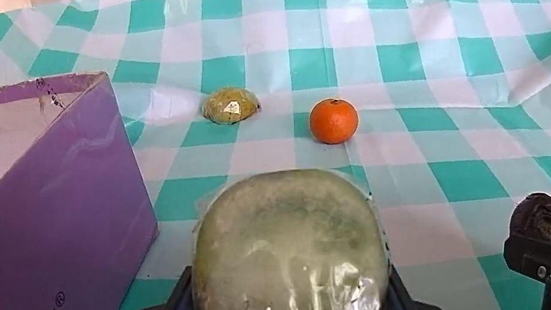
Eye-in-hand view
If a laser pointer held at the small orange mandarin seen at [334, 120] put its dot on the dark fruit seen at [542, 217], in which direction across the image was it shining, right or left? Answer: right
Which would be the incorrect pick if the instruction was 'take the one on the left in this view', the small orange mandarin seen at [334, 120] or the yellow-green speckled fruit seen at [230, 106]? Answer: the small orange mandarin
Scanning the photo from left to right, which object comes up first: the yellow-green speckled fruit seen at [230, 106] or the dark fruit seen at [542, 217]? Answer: the yellow-green speckled fruit
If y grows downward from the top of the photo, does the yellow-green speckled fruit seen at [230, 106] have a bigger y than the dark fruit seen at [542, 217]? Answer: no
